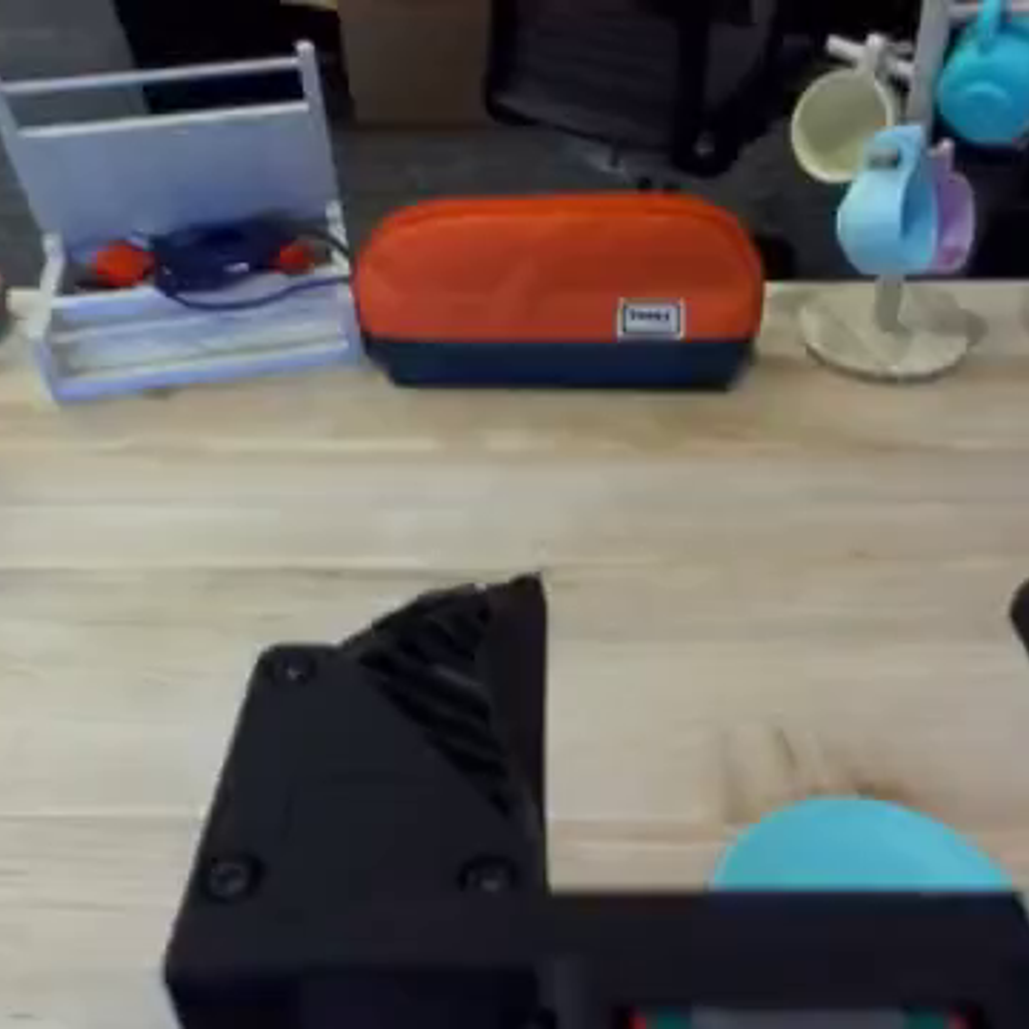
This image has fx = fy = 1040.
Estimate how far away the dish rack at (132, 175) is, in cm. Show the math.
True size ≈ 18.7 cm
Edges: (43, 234), (336, 188)
Size in the image = √((336 − 43)² + (234 − 188)²) = 297 px
Distance from the camera = focal length × true size / size in the image = 1040 × 18.7 / 297 = 65.5 cm
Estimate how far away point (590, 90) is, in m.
1.92
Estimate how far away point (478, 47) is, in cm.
288.7
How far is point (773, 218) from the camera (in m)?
2.42
